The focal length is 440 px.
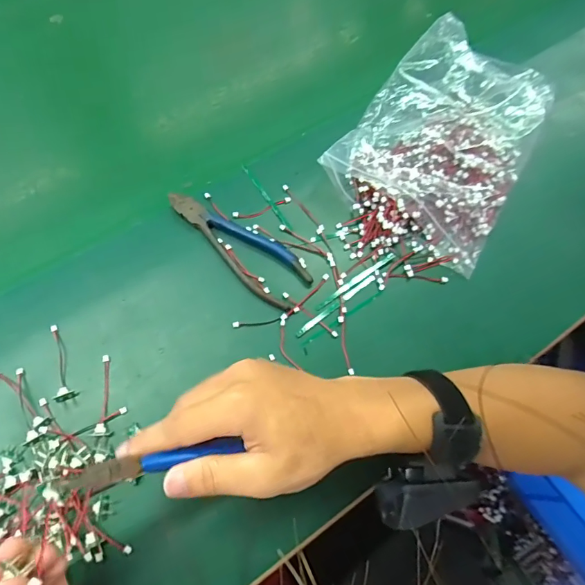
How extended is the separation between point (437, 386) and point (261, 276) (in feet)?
0.549

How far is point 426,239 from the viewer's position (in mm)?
400

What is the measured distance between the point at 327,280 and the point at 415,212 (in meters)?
0.100

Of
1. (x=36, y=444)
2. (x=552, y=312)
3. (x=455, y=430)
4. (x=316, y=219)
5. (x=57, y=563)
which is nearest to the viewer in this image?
(x=57, y=563)

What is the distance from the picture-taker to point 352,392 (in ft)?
0.906

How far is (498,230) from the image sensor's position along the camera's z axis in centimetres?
57.3

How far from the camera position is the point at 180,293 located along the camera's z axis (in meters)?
0.368

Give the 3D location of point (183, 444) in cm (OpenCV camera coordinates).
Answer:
(-6.2, 8.6, 24.5)

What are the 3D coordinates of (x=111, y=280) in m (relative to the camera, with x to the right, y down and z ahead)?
(-0.156, -0.011, 0.373)

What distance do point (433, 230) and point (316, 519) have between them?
10.37 inches

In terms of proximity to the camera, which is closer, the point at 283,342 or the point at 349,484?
the point at 349,484

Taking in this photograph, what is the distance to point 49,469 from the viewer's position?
30.3 cm

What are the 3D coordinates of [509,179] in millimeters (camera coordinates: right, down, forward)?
(204, -106, 418)

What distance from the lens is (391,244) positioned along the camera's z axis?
0.393 m

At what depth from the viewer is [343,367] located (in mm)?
359

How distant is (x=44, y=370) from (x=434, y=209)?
35.7 cm

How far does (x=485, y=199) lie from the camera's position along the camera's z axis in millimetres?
403

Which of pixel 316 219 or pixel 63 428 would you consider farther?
pixel 316 219

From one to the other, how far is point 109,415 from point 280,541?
0.159 metres

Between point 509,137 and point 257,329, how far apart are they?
32.1 cm

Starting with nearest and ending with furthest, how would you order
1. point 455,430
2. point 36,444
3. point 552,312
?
point 455,430, point 36,444, point 552,312

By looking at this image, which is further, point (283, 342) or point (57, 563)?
point (283, 342)

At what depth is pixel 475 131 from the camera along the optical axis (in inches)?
16.82
